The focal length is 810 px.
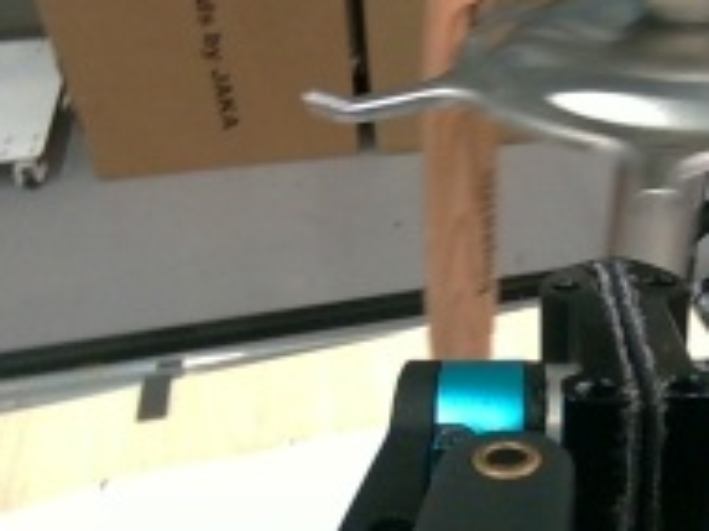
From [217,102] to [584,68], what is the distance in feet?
6.15

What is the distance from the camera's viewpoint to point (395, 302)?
5.269ft

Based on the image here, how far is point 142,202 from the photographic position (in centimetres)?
197.1

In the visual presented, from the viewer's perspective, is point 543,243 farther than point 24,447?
Yes

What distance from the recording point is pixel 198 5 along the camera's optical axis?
181.9cm

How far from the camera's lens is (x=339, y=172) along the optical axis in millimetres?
1998

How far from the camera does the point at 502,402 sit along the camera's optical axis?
0.09 m

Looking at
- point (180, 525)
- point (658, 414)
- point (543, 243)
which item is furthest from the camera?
point (543, 243)

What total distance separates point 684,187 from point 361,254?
1.60 m

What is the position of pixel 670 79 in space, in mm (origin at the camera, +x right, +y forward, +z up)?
(55, 136, 33)

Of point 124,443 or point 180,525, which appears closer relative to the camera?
point 180,525

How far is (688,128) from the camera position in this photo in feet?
0.44

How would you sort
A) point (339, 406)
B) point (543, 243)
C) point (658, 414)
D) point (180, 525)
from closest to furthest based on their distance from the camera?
point (658, 414)
point (180, 525)
point (339, 406)
point (543, 243)

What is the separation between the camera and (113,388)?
4.968 ft

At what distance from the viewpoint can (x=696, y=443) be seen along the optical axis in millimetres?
77

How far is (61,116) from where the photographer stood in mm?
2297

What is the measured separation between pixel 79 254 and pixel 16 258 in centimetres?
12.6

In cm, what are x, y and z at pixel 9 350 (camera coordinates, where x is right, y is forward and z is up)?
(-61.1, 161.9, -15.9)

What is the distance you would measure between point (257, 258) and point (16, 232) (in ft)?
1.76

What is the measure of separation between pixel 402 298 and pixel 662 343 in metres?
1.53

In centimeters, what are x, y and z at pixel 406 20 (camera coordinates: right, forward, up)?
(12.3, 185.1, 55.0)

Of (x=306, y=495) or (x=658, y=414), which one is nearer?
(x=658, y=414)

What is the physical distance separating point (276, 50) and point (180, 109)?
0.26 meters
